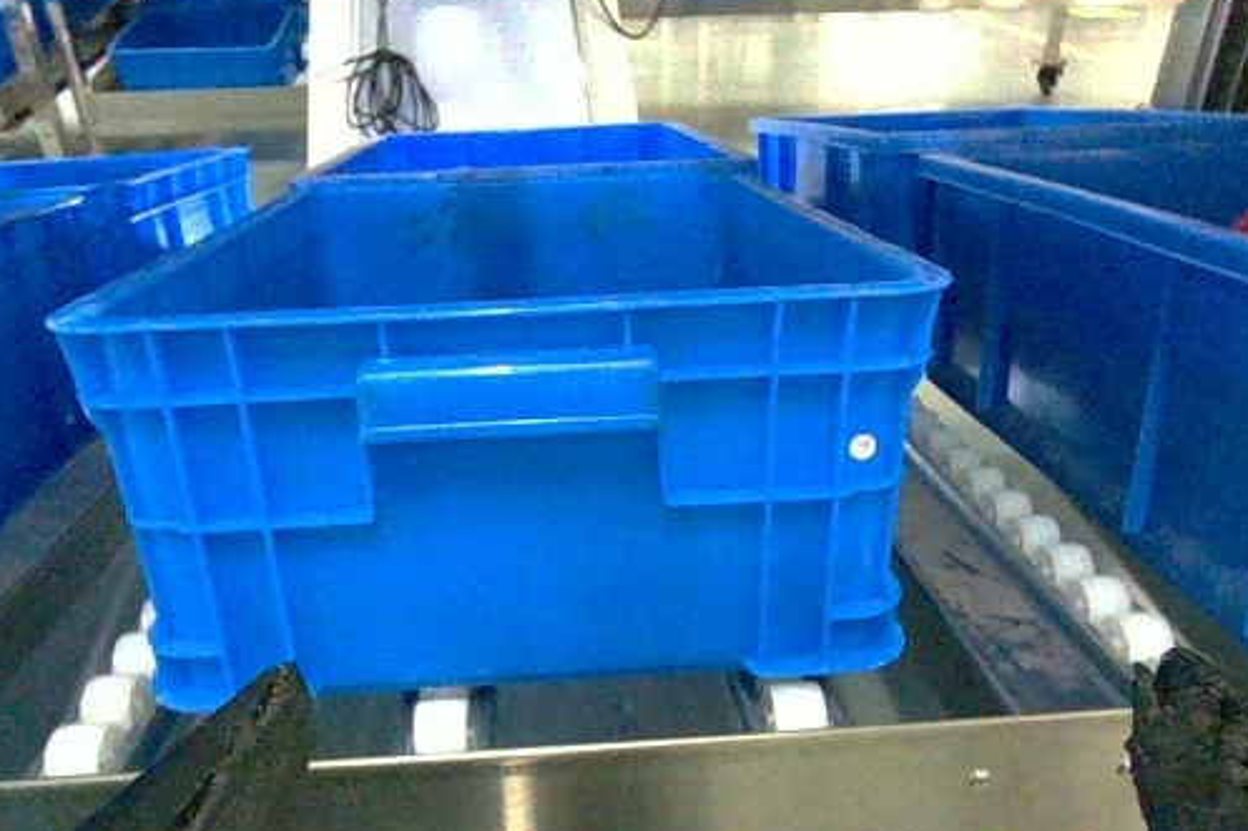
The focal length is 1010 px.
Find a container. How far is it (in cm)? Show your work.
Location: (485, 428)
Edges: (111, 452), (908, 406)
Size in pixels = sqrt((908 - 111)^2 + (452 - 406)^2) = 798 px
True size: about 29.0 cm
Depth = focal length * true size / size in pixels = 1010 * 29.0 / 798 = 36.7 cm
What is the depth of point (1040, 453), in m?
0.632
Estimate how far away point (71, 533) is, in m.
0.546
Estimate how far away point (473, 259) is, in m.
0.747
